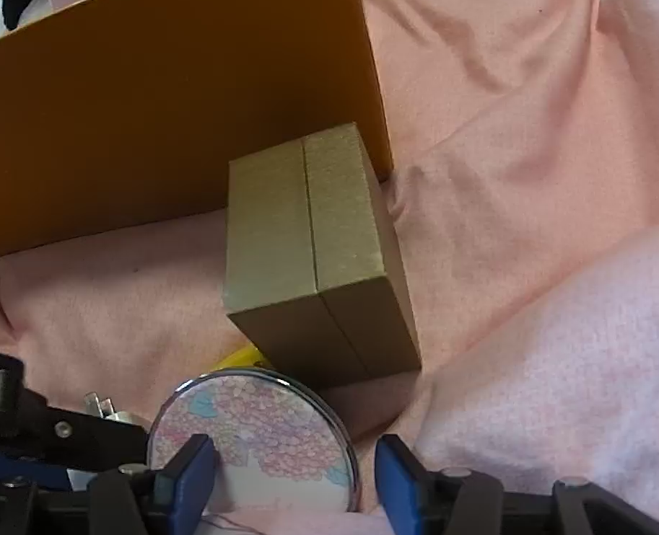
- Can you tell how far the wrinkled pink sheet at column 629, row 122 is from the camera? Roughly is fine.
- Approx. 201 mm.
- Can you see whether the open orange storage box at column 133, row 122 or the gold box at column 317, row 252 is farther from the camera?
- The open orange storage box.
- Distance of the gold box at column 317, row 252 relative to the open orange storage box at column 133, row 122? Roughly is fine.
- Approx. 95 mm.
